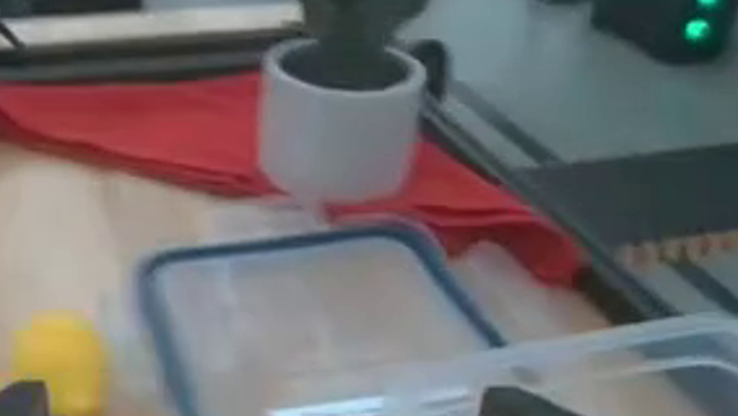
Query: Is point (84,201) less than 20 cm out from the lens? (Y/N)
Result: N
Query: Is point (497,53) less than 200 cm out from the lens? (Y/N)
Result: N
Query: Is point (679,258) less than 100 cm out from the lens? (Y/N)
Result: N
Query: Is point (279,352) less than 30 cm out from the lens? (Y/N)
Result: N
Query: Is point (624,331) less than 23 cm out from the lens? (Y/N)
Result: N
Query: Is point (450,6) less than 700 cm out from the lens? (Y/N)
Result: Y
